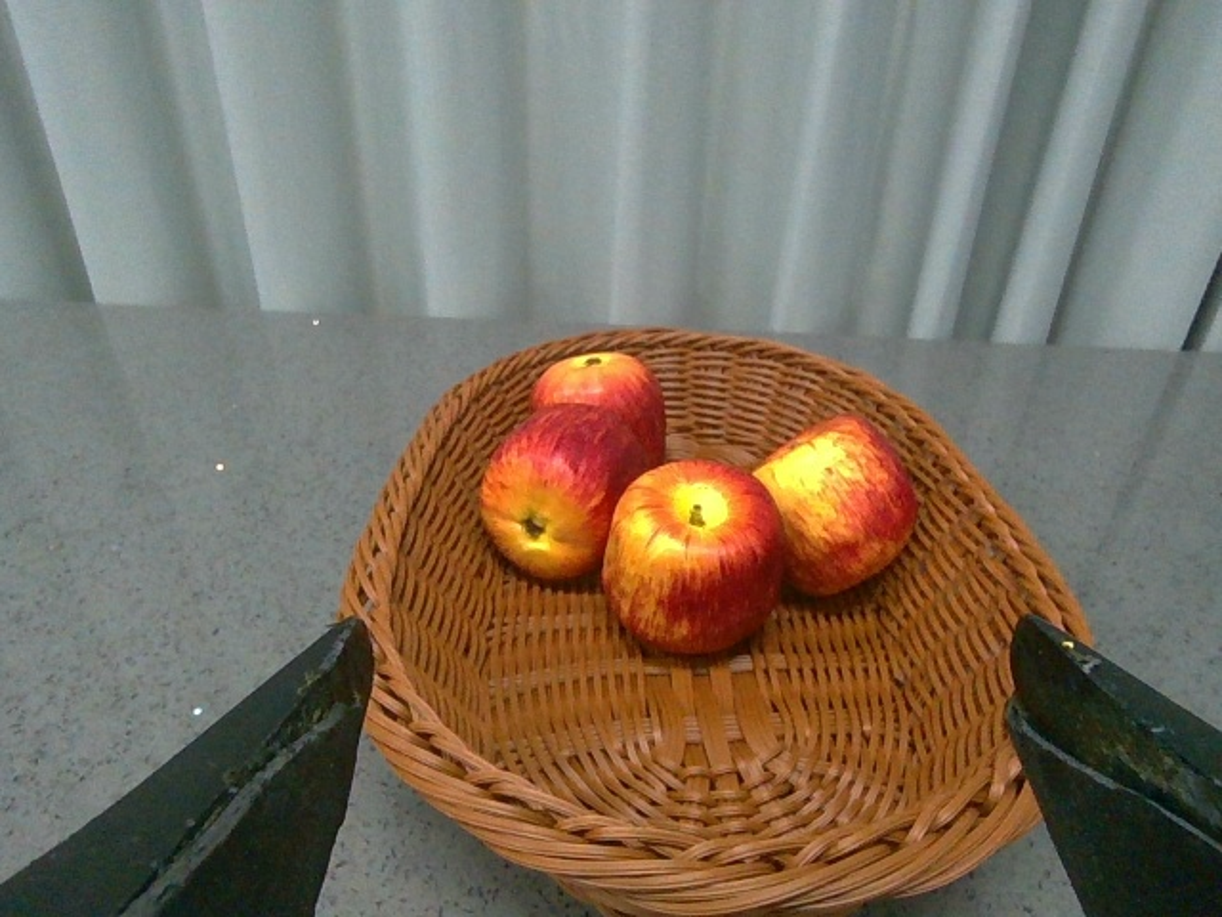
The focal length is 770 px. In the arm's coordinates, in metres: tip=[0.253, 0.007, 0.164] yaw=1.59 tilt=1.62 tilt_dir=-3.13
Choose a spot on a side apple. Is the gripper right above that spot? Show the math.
Side apple: pixel (558, 476)
Going straight down, the gripper lands: below the image
Offset right in the image: about -0.025 m
Offset up in the image: about 0.183 m
Image right, in the arm's axes = (cos(yaw), sin(yaw)) = (cos(1.59), sin(1.59)) = (-0.019, 1.000)
Image up, in the arm's axes = (-sin(yaw), cos(yaw)) = (-1.000, -0.019)
Move = offset right * image right + offset up * image up = -0.025 * (-0.019, 1.000) + 0.183 * (-1.000, -0.019) = (-0.183, -0.028) m
Goal = tip + move = (0.253, 0.007) + (-0.183, -0.028) = (0.070, -0.021) m
Length of the move = sqrt((-0.183)^2 + (-0.028)^2) = 0.185 m
Lined up (within 0.02 m)? 0.185 >= 0.02, so no
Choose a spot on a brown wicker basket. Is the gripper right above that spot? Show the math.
Brown wicker basket: pixel (825, 768)
Going straight down, the gripper lands: below the image
Offset right in the image: about 0.067 m
Offset up in the image: about 0.095 m
Image right, in the arm's axes = (cos(yaw), sin(yaw)) = (cos(1.59), sin(1.59)) = (-0.019, 1.000)
Image up, in the arm's axes = (-sin(yaw), cos(yaw)) = (-1.000, -0.019)
Move = offset right * image right + offset up * image up = 0.067 * (-0.019, 1.000) + 0.095 * (-1.000, -0.019) = (-0.096, 0.065) m
Goal = tip + move = (0.253, 0.007) + (-0.096, 0.065) = (0.157, 0.072) m
Length of the move = sqrt((-0.096)^2 + 0.065^2) = 0.116 m
Lined up (within 0.02 m)? 0.116 >= 0.02, so no
